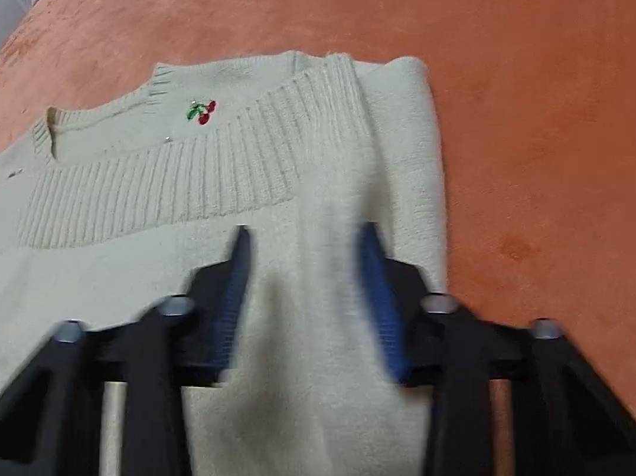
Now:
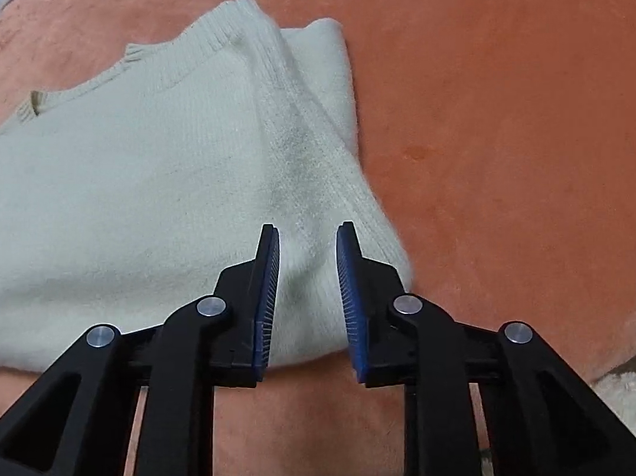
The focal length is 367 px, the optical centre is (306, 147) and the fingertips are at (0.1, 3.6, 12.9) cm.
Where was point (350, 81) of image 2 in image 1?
[438, 144]
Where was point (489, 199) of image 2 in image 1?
[593, 312]
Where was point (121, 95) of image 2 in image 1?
[145, 130]
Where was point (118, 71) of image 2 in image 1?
[145, 95]
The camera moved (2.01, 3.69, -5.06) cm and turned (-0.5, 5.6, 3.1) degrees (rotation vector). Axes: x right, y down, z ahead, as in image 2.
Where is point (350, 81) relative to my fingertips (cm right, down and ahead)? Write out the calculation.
Same point in image 1: (438, 144)
Lens distortion: small
With the camera's turn undone = (438, 144) rotated by (0.5, -5.6, -3.1) degrees = (398, 135)
Parallax in y = 135 - 81 = 54 px
Pixels from centre = 135 - 147 = -12 px
Depth = (focal length * move down - pixels from centre * move ahead) / parallax = (367 * 3.69 - (-12) * (-5.06)) / 54 = (1354.23 - 60.72) / 54 = 1293.51 / 54 = 24.0 cm
Right of the camera = (x - centre x) * depth / focal length = (350 - 306) * 24.0 / 367 = 2.9 cm
Down from the camera = (y - centre y) * depth / focal length = (81 - 147) * 24.0 / 367 = -4.3 cm
Offset = (right, down, depth) - fingertips = (2.9, -4.3, 24.0) - (0.1, 3.6, 12.9) = (2.8, -7.9, 11.1) cm
Is that point where the fingertips would close? no
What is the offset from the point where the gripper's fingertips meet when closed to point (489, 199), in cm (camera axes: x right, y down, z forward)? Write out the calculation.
Same point in image 1: (593, 312)
Lens distortion: too large to triangulate
Depth by eye: about 17.4 cm
Right of the camera: about 9.6 cm
Down from the camera: about 2.7 cm
Offset = (right, down, depth) - fingertips = (9.6, 2.7, 17.4) - (0.1, 3.6, 12.9) = (9.5, -0.9, 4.5) cm
Is that point where the fingertips would close? no
